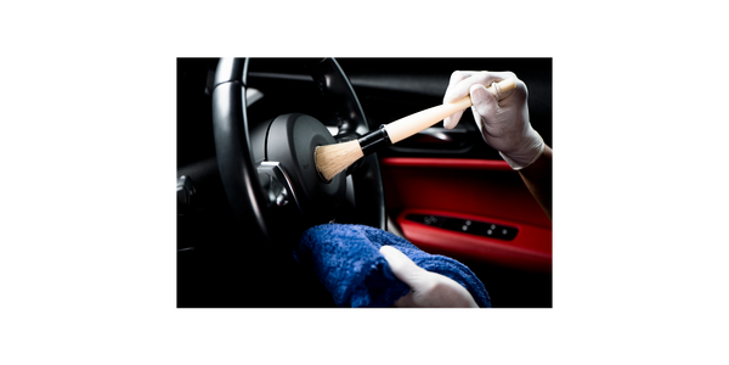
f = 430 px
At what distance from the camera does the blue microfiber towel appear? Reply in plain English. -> Around 15.2 in.
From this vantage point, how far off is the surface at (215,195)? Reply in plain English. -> Its depth is about 18.5 in.
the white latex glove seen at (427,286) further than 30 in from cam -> no
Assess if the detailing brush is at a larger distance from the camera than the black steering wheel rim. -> yes
